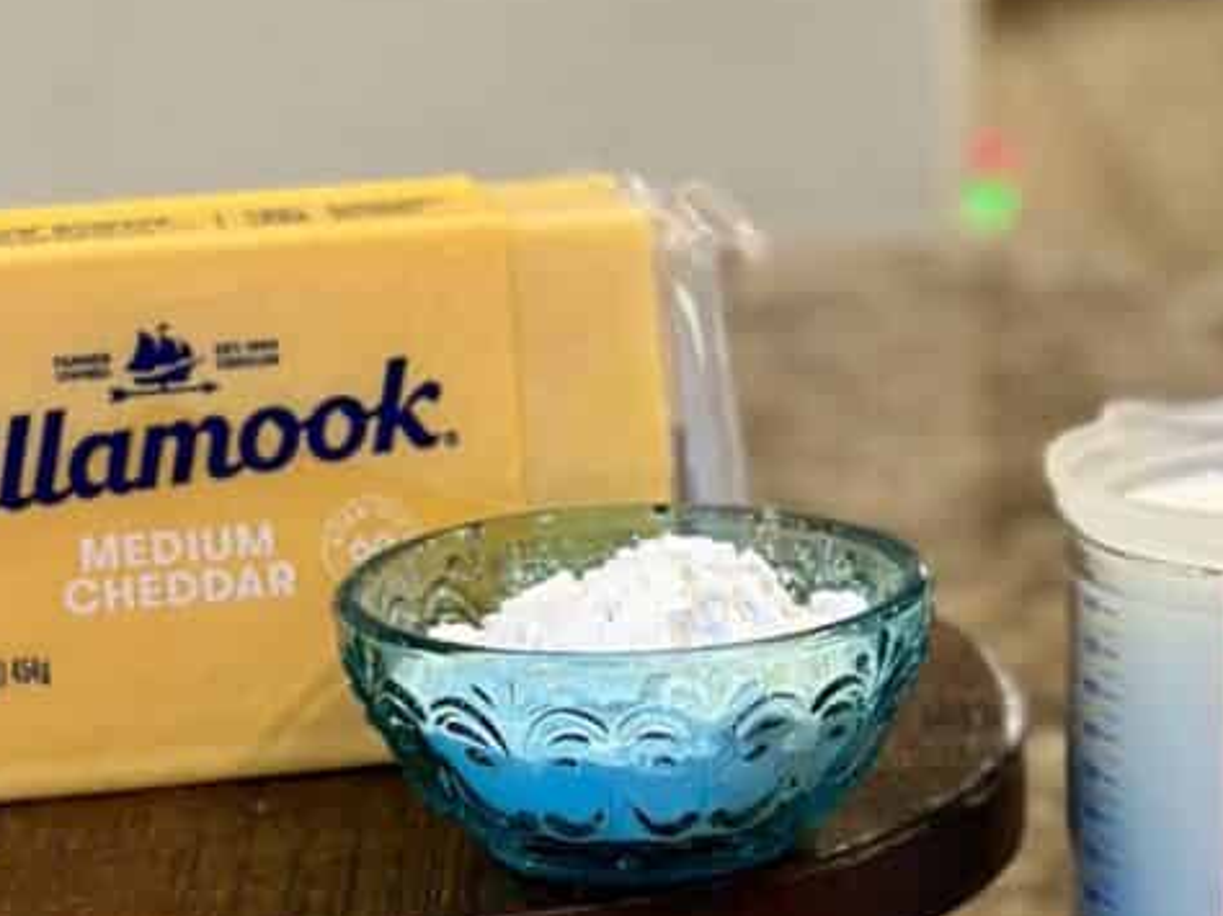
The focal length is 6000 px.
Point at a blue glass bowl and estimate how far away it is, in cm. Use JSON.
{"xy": [636, 716], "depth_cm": 85.1}
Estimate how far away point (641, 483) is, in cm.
92.8
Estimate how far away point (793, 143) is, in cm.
184.4
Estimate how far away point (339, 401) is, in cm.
91.3
